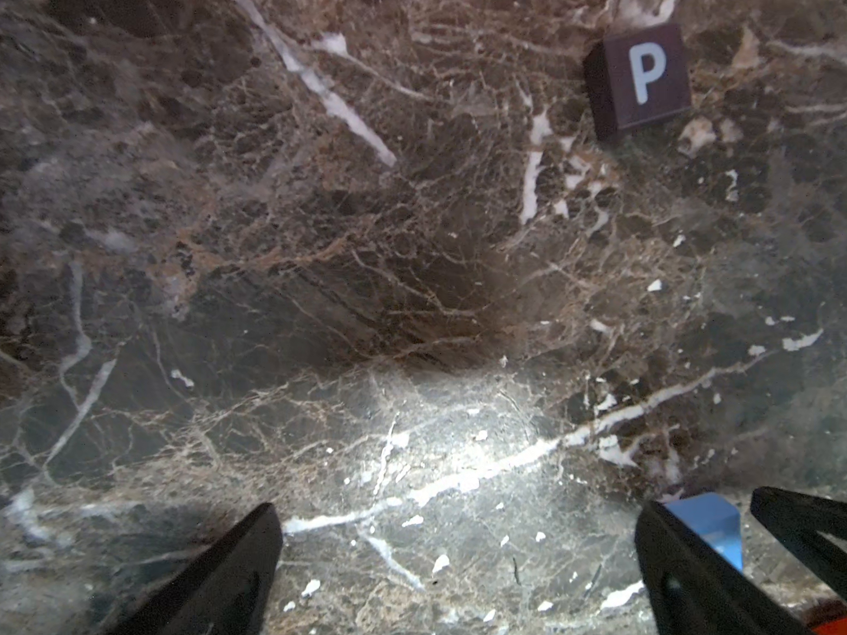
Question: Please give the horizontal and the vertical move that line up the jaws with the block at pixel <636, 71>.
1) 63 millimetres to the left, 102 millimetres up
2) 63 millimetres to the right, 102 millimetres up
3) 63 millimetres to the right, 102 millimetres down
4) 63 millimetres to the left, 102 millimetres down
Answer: 2)

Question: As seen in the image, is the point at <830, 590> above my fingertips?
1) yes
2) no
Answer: 2)

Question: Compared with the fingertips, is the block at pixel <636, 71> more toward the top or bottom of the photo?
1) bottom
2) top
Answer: 2)

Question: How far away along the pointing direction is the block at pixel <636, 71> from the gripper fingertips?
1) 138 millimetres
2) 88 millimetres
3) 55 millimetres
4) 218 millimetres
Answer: 2)

